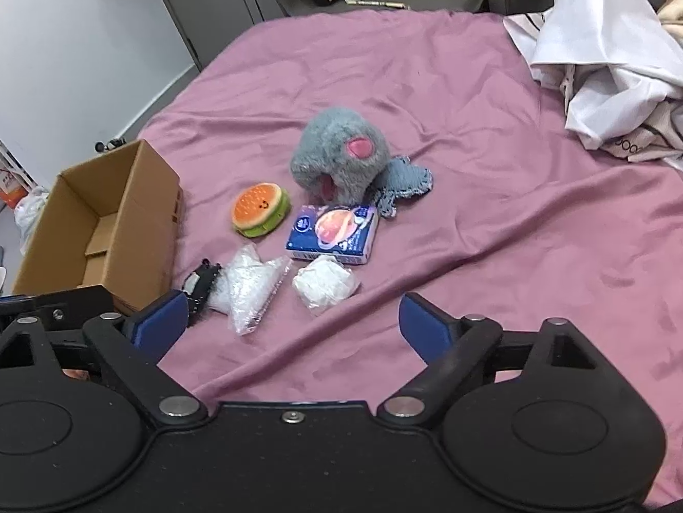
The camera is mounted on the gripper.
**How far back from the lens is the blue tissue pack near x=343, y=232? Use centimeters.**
31.0 cm

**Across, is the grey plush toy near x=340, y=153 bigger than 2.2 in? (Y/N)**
Y

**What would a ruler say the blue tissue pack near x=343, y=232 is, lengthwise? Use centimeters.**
7.1 cm

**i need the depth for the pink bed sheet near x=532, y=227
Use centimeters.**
26.3 cm

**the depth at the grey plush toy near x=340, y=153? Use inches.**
11.7 in

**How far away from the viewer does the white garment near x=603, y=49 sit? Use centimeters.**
26.6 cm

